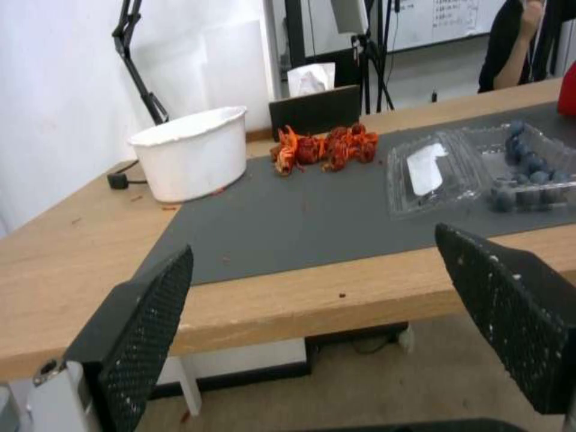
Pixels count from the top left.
In this picture, how far from the camera is pixel (x=197, y=246)?
Maybe 15.1 inches.
Distance of pixel (x=300, y=146) relative to pixel (x=221, y=384)?
It's about 35.7 inches.
Give me the range from the camera to pixel (x=236, y=197).
That's 19.5 inches.
Between pixel (x=345, y=251) and pixel (x=452, y=39), what's closest to the camera?
Pixel (x=345, y=251) is closer.
What distance separates pixel (x=555, y=192) from the camera?
It's 11.8 inches away.
Please report the distance between the lens and pixel (x=221, y=384).
It's about 46.4 inches away.
Give me the range from the camera to pixel (x=300, y=146).
It's roughly 22.5 inches from the lens.
